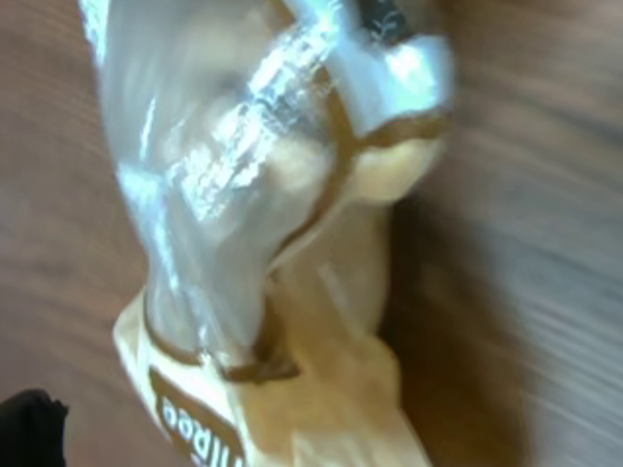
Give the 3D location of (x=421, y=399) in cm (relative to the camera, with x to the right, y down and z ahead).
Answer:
(3.3, 4.9, 19.0)

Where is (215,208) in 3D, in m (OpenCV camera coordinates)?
(-0.017, -0.005, 0.121)

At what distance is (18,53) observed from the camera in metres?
0.23

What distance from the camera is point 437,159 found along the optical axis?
0.16 meters

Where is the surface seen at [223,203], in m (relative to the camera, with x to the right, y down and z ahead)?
(-0.016, -0.006, 0.121)

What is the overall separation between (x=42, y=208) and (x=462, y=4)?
0.19 m

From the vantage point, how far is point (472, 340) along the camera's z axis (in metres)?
0.17

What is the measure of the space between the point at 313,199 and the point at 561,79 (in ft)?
0.20

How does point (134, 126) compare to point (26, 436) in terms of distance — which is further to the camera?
point (134, 126)

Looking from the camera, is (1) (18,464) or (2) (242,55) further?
(2) (242,55)

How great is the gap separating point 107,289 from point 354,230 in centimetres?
14.3

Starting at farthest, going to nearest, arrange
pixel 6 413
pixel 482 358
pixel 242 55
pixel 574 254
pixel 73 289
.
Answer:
pixel 73 289 > pixel 482 358 > pixel 574 254 > pixel 242 55 > pixel 6 413

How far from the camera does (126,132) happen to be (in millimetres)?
128

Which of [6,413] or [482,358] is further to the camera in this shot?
[482,358]

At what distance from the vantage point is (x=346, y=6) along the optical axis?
10.6 centimetres

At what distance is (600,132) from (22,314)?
264 millimetres

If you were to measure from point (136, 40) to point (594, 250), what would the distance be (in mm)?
108

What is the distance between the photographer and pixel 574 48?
127 mm

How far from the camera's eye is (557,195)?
0.465 feet

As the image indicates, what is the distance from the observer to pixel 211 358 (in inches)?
5.35

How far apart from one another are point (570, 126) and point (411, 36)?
4.8 cm

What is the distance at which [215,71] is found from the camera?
0.375ft

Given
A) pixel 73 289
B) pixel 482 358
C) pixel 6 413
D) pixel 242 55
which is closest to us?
pixel 6 413
